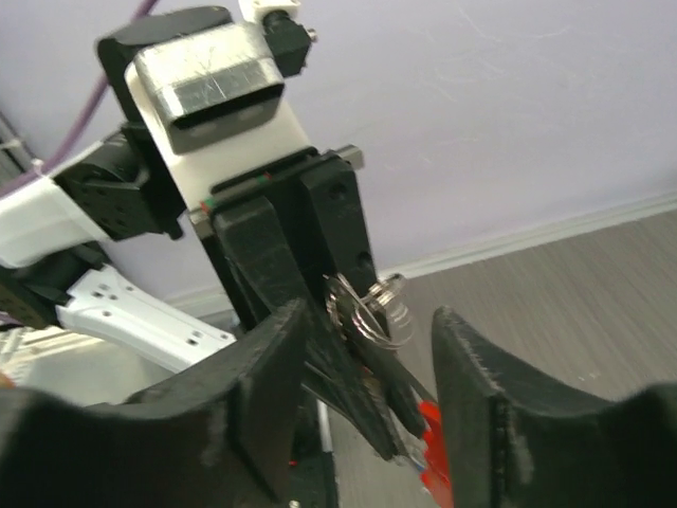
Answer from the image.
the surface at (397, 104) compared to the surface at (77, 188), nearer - the surface at (77, 188)
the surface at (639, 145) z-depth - 28.3 in
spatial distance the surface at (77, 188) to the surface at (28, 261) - 6.4 in
